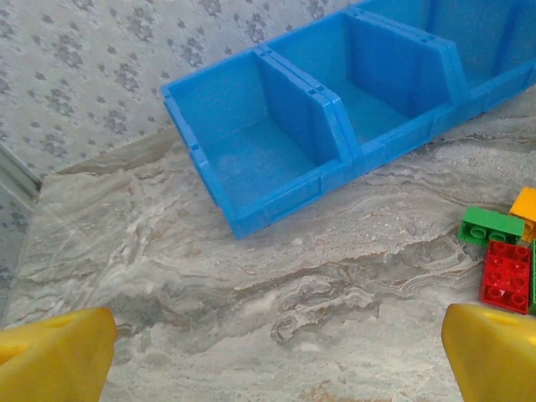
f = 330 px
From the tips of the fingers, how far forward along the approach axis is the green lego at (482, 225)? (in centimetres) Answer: 19.6 centimetres
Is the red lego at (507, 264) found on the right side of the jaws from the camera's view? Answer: yes
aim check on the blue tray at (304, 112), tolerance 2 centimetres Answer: no
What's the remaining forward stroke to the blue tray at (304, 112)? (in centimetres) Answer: 33.8 centimetres
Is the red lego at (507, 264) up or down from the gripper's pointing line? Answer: down
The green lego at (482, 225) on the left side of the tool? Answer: no
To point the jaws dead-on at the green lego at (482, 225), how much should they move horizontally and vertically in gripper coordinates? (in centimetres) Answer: right by 19.1 centimetres, then down by 7.8 centimetres
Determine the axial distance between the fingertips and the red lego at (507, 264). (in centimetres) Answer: 16.7 centimetres
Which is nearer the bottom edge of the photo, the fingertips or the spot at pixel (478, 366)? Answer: the spot at pixel (478, 366)
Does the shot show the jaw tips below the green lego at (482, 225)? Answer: yes
